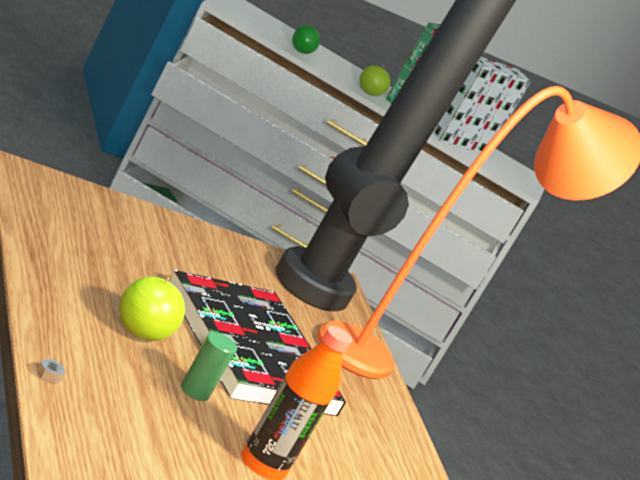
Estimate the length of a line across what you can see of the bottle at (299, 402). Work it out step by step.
Actual span ≈ 19.0 cm
Opposite edges: (258, 473), (342, 329)
Span in the image = √((342 − 258)² + (473 − 329)²) = 167 px
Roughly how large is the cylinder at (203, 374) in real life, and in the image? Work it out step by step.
Actual span ≈ 8.1 cm
Opposite edges: (191, 397), (225, 336)
Span in the image = √((225 − 191)² + (397 − 336)²) = 70 px
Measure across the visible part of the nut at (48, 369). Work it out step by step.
Actual span ≈ 2.8 cm
Opposite edges: (39, 365), (62, 377)
Span in the image = √((62 − 39)² + (377 − 365)²) = 26 px
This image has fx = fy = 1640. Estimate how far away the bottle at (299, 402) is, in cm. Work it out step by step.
Distance from the camera = focal length × actual span / span in the image = 1640 × 19.0 / 167 = 186.6 cm
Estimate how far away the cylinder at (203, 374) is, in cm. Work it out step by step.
Distance from the camera = focal length × actual span / span in the image = 1640 × 8.1 / 70 = 189.8 cm
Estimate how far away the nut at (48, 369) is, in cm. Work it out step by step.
Distance from the camera = focal length × actual span / span in the image = 1640 × 2.8 / 26 = 176.6 cm
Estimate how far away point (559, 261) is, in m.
5.253
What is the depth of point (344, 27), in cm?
639.6
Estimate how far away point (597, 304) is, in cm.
508.0
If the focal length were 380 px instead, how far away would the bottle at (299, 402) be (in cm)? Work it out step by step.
Distance from the camera = focal length × actual span / span in the image = 380 × 19.0 / 167 = 43.2 cm
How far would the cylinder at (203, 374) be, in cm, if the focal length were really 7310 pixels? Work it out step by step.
Distance from the camera = focal length × actual span / span in the image = 7310 × 8.1 / 70 = 845.9 cm
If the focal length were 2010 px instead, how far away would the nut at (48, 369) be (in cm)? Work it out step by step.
Distance from the camera = focal length × actual span / span in the image = 2010 × 2.8 / 26 = 216.5 cm
